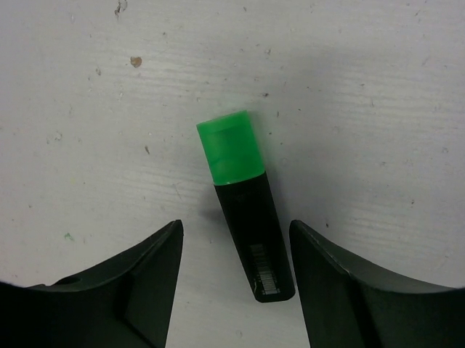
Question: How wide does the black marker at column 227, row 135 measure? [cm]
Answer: 2.5

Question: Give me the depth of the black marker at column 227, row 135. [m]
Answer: 0.132

